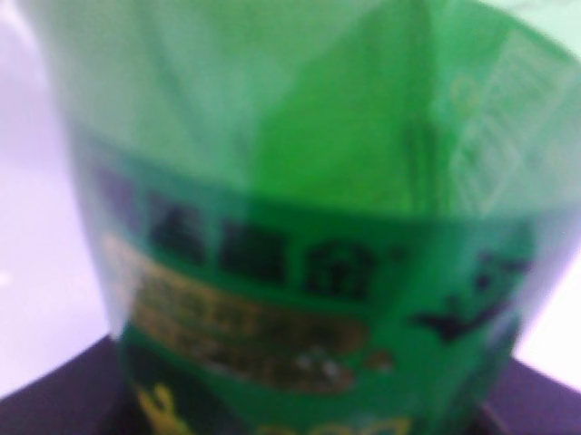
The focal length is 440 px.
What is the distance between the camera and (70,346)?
202mm

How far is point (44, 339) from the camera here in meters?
0.195

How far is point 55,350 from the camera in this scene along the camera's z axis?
0.198 m

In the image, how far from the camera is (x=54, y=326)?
199mm

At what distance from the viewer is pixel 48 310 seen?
0.653ft

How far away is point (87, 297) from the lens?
0.701 ft

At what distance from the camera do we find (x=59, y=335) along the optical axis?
200mm

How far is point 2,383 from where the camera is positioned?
179 mm
